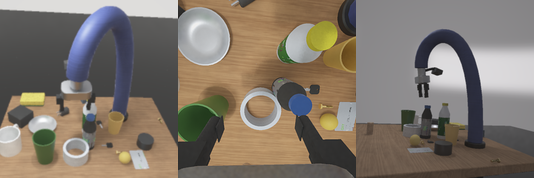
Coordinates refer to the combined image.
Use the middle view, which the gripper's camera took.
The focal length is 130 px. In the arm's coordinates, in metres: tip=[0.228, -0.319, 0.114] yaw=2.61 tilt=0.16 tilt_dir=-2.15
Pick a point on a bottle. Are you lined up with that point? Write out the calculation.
Bottle: pixel (291, 96)
Spot straight below the gripper: (259, 93)
Gap right in the picture ≈ 0.049 m
Gap up in the picture ≈ 0.014 m, after correcting for the viewing angle (in raw pixels, the point is below the landing spot)
Picture right, in the arm's axes = (cos(yaw), sin(yaw)) = (cos(2.61), sin(2.61)) = (-0.862, 0.507)
Picture up, in the arm's axes = (-sin(yaw), cos(yaw)) = (-0.507, -0.862)
Move = gap right · picture right + gap up · picture up = 0.049 · (-0.862, 0.507) + 0.014 · (-0.507, -0.862) = (-0.049, 0.013) m
Goal = tip + move = (0.228, -0.319) + (-0.049, 0.013) = (0.179, -0.306) m
Distance to move = √((-0.049)² + 0.013²) = 0.051 m
Lined up (within 0.02 m)? 0.051 ≥ 0.02, so no
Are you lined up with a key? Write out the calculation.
Key: pixel (313, 89)
Spot straight below the gripper: (259, 93)
Gap right in the picture ≈ 0.142 m
Gap up in the picture ≈ -0.002 m
Picture right, in the arm's axes = (cos(yaw), sin(yaw)) = (cos(2.61), sin(2.61)) = (-0.862, 0.507)
Picture up, in the arm's axes = (-sin(yaw), cos(yaw)) = (-0.507, -0.862)
Move = gap right · picture right + gap up · picture up = 0.142 · (-0.862, 0.507) + (-0.002) · (-0.507, -0.862) = (-0.121, 0.074) m
Goal = tip + move = (0.228, -0.319) + (-0.121, 0.074) = (0.107, -0.245) m
Distance to move = √((-0.121)² + 0.074²) = 0.142 m
Lined up (within 0.02 m)? 0.142 ≥ 0.02, so no
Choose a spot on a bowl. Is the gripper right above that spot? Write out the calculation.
Bowl: pixel (202, 36)
Spot straight below the gripper: (259, 93)
Gap right in the picture ≈ -0.129 m
Gap up in the picture ≈ 0.123 m
Picture right, in the arm's axes = (cos(yaw), sin(yaw)) = (cos(2.61), sin(2.61)) = (-0.862, 0.507)
Picture up, in the arm's axes = (-sin(yaw), cos(yaw)) = (-0.507, -0.862)
Move = gap right · picture right + gap up · picture up = -0.129 · (-0.862, 0.507) + 0.123 · (-0.507, -0.862) = (0.049, -0.171) m
Goal = tip + move = (0.228, -0.319) + (0.049, -0.171) = (0.277, -0.490) m
Distance to move = √(0.049² + (-0.171)²) = 0.178 m
Lined up (within 0.02 m)? 0.178 ≥ 0.02, so no
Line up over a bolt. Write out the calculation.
Bolt: pixel (321, 105)
Spot straight below the gripper: (259, 93)
Gap right in the picture ≈ 0.163 m
Gap up in the picture ≈ -0.044 m
Picture right, in the arm's axes = (cos(yaw), sin(yaw)) = (cos(2.61), sin(2.61)) = (-0.862, 0.507)
Picture up, in the arm's axes = (-sin(yaw), cos(yaw)) = (-0.507, -0.862)
Move = gap right · picture right + gap up · picture up = 0.163 · (-0.862, 0.507) + (-0.044) · (-0.507, -0.862) = (-0.118, 0.121) m
Goal = tip + move = (0.228, -0.319) + (-0.118, 0.121) = (0.110, -0.198) m
Distance to move = √((-0.118)² + 0.121²) = 0.169 m
Lined up to begin with (within 0.02 m)? 0.169 ≥ 0.02, so no
